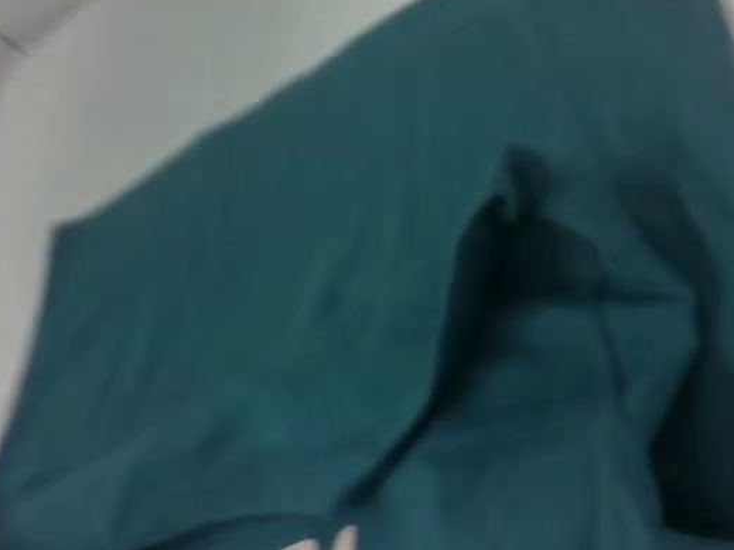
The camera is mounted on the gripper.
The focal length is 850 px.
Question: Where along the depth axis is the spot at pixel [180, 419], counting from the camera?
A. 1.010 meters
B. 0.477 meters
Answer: B

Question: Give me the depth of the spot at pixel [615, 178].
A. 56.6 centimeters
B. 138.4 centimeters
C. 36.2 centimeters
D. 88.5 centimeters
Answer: C

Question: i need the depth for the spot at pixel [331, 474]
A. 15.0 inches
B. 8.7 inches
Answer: A

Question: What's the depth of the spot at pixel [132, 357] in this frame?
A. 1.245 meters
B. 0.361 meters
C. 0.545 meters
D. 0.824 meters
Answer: C

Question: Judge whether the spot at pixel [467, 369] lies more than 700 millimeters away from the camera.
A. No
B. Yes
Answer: A

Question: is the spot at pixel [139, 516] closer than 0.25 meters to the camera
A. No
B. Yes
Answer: A

